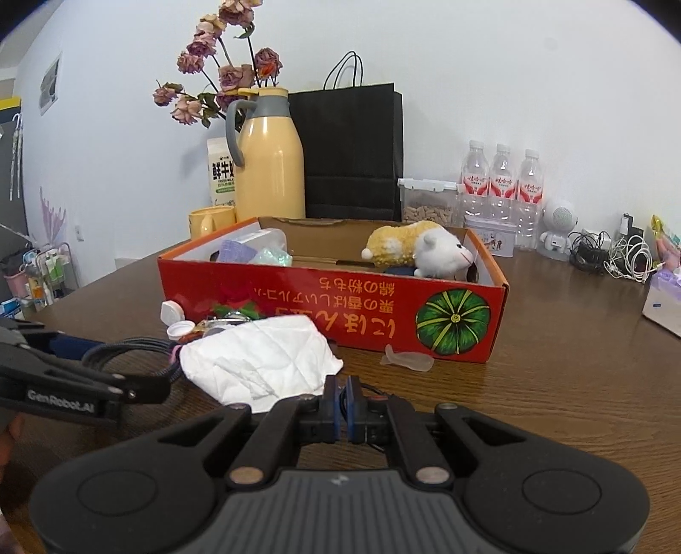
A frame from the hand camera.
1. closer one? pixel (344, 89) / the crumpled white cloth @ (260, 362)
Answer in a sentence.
I'd say the crumpled white cloth @ (260, 362).
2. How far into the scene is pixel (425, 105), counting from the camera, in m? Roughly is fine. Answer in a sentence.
It's 0.58 m away.
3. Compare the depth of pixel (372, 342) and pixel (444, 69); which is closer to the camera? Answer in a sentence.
That would be pixel (372, 342).
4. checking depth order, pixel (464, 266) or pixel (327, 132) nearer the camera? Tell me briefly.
pixel (464, 266)
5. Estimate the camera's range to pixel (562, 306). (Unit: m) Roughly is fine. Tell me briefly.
Roughly 0.35 m from the viewpoint.
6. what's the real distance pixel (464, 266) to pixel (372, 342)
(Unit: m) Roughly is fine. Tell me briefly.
Best guess: 0.14 m.
